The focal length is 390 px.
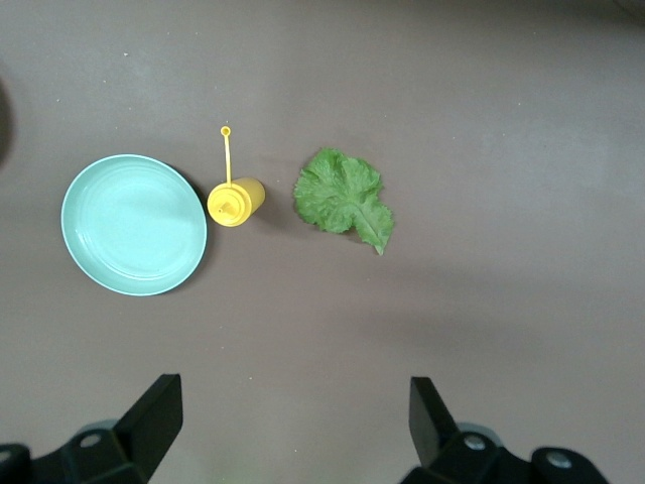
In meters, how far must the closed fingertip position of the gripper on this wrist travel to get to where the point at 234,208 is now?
0.274

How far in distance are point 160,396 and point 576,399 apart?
2.323 ft

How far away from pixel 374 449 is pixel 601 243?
478 mm

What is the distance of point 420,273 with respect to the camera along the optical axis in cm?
58.1

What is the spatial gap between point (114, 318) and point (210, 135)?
0.313m

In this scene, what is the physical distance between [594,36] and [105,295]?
0.779 metres

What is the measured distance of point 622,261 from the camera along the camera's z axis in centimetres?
57.8

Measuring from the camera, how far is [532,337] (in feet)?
1.980

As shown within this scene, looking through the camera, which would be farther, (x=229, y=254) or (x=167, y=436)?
(x=229, y=254)

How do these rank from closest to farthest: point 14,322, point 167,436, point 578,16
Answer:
1. point 167,436
2. point 578,16
3. point 14,322

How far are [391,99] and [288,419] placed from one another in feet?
1.688

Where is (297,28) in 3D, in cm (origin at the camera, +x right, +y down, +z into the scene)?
(-3.6, -28.5, 51.4)

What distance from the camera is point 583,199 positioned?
1.836 ft

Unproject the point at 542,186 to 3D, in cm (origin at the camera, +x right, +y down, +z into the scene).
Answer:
(31.3, -8.3, 55.6)

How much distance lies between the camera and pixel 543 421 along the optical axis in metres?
0.634

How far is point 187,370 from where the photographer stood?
60.8cm

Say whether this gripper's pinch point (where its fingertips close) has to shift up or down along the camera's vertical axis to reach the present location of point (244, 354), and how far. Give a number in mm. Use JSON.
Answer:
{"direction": "down", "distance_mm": 112}

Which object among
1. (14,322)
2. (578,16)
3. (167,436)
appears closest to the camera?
(167,436)

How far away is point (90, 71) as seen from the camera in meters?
0.519

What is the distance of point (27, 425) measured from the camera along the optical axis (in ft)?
2.035

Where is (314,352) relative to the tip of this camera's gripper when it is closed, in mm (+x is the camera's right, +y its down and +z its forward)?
(-5, 109, 441)

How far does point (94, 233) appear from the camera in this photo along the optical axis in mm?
554

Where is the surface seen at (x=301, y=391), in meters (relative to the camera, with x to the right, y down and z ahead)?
(-0.037, 0.235, 0.618)

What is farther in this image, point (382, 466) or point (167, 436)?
point (382, 466)

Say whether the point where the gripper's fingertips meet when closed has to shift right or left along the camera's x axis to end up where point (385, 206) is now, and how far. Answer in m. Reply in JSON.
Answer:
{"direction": "right", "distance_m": 0.098}

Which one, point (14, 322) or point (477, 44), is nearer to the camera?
point (477, 44)

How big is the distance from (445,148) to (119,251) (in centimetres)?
48.9
